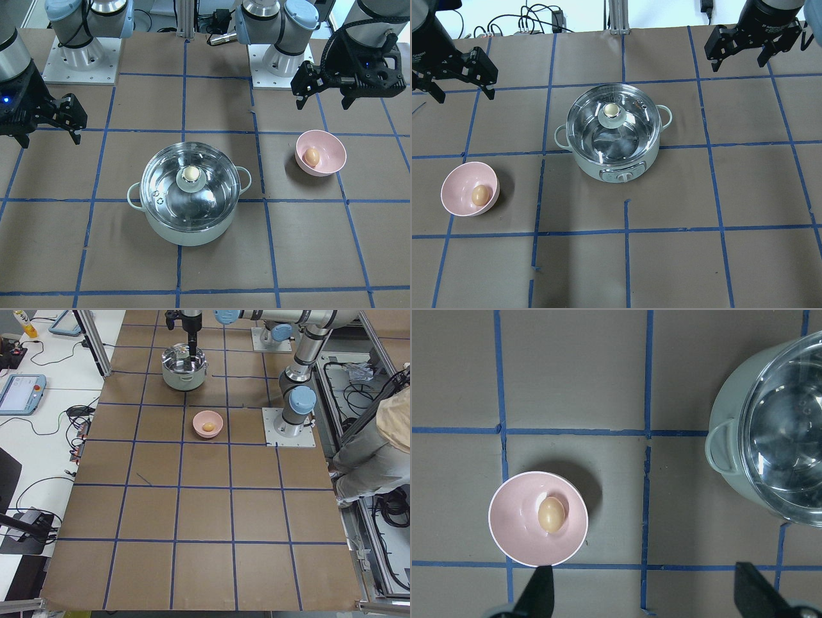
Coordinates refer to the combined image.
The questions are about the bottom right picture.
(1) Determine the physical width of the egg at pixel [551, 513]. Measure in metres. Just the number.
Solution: 0.041
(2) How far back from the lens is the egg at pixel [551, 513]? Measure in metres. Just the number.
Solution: 0.472
